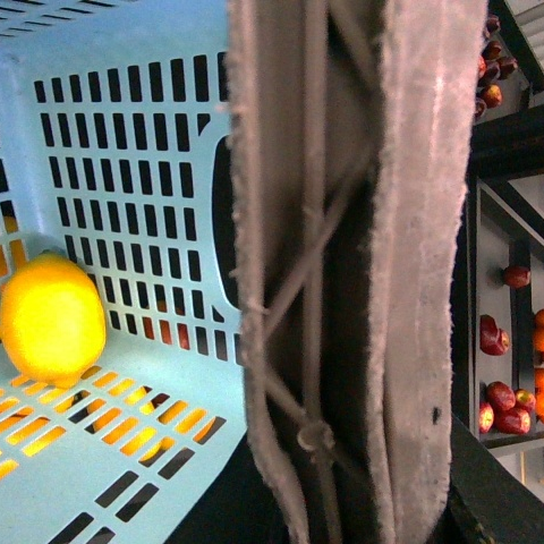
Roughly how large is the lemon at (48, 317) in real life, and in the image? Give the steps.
Real size ≈ 7.9 cm
Edge pixels: (12, 274), (90, 367)
Size in pixels = √((90 - 12)² + (367 - 274)²) = 121 px
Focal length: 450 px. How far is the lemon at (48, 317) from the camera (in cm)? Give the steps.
Depth = focal length × real size / size in pixels = 450 × 7.9 / 121 = 29.4 cm
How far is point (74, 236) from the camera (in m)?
0.322
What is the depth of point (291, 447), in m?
0.073
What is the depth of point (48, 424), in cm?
27.8
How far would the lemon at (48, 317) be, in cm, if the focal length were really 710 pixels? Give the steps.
Depth = focal length × real size / size in pixels = 710 × 7.9 / 121 = 46.4 cm
